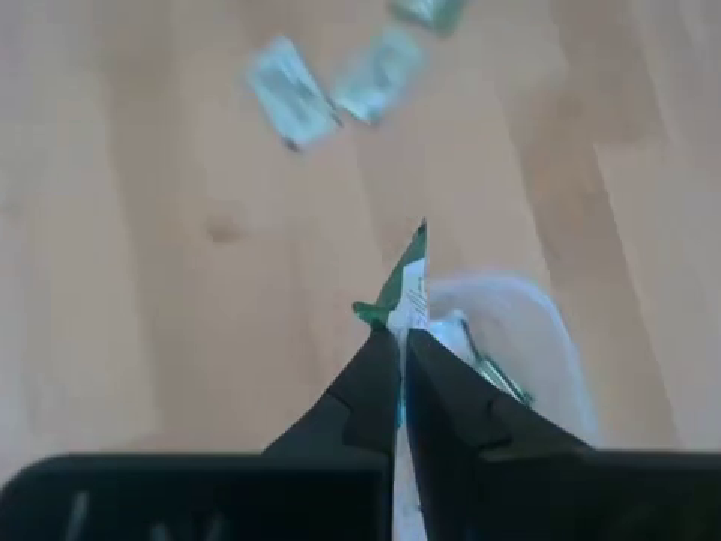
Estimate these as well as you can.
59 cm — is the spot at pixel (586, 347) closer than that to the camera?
yes
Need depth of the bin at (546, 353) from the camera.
Depth: 27.8 cm.
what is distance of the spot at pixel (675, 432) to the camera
Looks like 27.3 cm.
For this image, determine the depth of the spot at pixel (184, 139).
Roughly 29.0 cm.
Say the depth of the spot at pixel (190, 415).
Around 27.3 cm.
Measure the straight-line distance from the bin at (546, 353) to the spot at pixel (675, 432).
Best guess: 8.4 cm.
